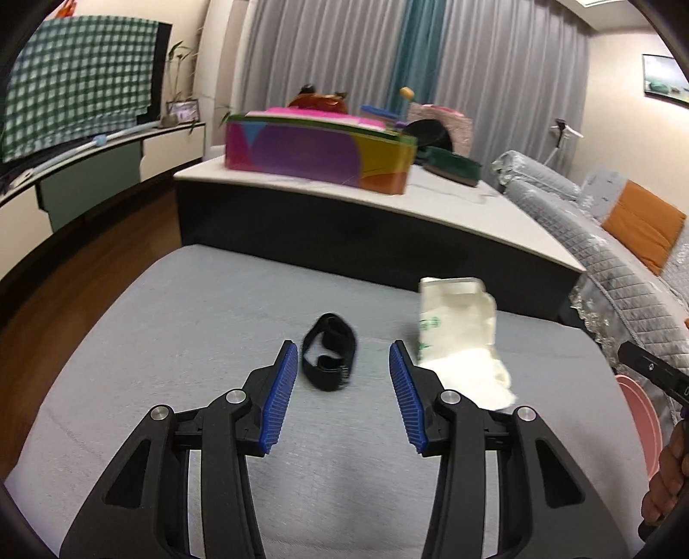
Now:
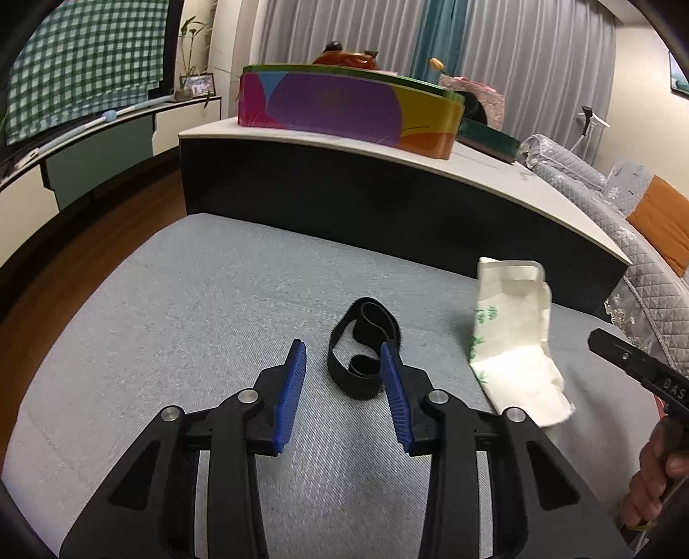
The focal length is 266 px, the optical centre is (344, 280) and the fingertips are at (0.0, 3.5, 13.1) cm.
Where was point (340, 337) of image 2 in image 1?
[310, 345]
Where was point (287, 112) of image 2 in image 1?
[266, 158]
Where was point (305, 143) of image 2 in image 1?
[280, 188]
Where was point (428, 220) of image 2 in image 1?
[384, 248]
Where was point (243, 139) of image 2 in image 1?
[229, 184]
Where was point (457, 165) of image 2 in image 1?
[411, 199]
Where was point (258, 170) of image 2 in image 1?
[242, 210]
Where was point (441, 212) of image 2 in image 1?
[395, 241]
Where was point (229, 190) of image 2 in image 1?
[217, 225]
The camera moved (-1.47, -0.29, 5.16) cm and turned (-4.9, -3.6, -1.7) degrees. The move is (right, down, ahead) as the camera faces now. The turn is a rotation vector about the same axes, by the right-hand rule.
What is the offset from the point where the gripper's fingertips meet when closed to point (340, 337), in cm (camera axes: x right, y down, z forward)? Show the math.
Same point in image 1: (310, 345)
Lens distortion: too large to triangulate
Depth by eye: about 17.7 cm
Right of the camera = (x - centre x) * depth / focal length = (340 - 344) * 17.7 / 266 = -0.3 cm
Down from the camera = (y - centre y) * depth / focal length = (337 - 280) * 17.7 / 266 = 3.8 cm
From the fingertips = (right, down, depth) - fingertips = (-0.3, 3.8, 17.7) - (0.0, 3.5, 13.1) = (-0.3, 0.3, 4.6) cm
Between the fingers? no
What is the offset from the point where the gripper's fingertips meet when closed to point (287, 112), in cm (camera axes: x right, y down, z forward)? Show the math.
Same point in image 1: (266, 158)
Lens distortion: too large to triangulate
Depth by eye: about 22.9 cm
Right of the camera: about -5.9 cm
Down from the camera: about -17.3 cm
From the fingertips = (right, down, depth) - fingertips = (-5.9, -17.3, 22.9) - (0.0, 3.5, 13.1) = (-5.9, -20.8, 9.8) cm
Between the fingers? no
